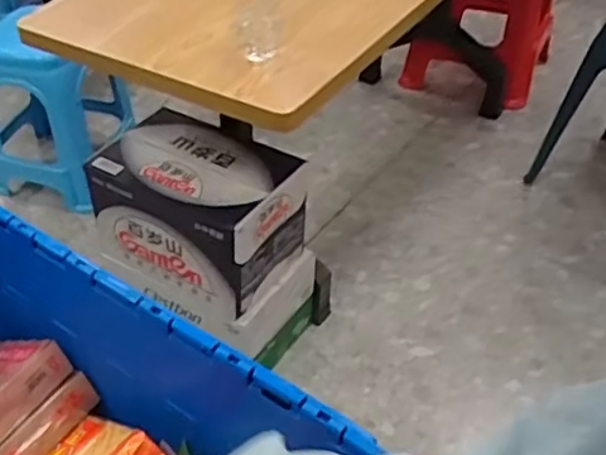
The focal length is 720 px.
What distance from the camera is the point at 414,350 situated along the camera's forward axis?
5.906 ft

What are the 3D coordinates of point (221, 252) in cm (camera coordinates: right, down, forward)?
(-15.4, 4.6, 135.7)

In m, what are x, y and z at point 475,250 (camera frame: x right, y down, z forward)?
(0.475, 0.071, 2.140)

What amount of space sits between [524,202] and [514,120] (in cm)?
52.9

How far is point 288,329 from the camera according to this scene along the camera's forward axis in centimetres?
172.9

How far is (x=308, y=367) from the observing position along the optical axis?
1681 mm

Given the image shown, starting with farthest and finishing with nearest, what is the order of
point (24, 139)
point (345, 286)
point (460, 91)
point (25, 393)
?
point (460, 91)
point (24, 139)
point (345, 286)
point (25, 393)

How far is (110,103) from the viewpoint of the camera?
232.1 cm

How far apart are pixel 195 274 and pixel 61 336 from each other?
71.2cm

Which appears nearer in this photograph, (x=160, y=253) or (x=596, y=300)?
(x=160, y=253)

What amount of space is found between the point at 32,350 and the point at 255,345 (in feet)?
2.911

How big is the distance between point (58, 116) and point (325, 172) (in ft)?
2.732

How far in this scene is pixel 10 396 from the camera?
2.239 ft

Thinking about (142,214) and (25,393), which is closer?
(25,393)

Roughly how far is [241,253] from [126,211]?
0.277m

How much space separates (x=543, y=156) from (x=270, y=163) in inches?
52.49

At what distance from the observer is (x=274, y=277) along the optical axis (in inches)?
61.48

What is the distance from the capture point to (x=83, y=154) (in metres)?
2.054

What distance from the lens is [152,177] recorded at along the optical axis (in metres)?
1.425

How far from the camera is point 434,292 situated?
1.987 meters

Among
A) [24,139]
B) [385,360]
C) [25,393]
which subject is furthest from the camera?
[24,139]

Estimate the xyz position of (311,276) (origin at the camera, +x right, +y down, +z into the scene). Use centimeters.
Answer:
(1.7, 11.8, 175.5)
